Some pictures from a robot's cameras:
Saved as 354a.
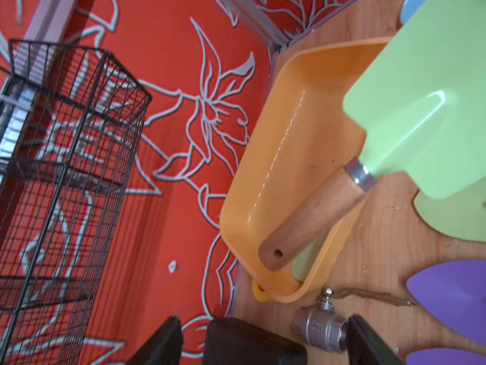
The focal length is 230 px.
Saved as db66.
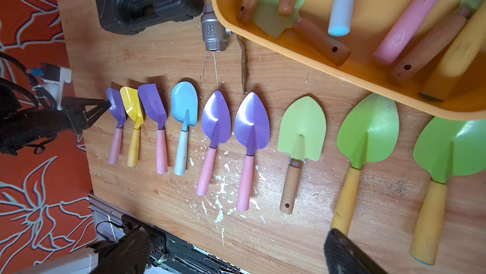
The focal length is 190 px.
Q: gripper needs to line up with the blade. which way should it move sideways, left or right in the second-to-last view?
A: Right.
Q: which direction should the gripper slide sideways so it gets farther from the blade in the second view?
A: Right.
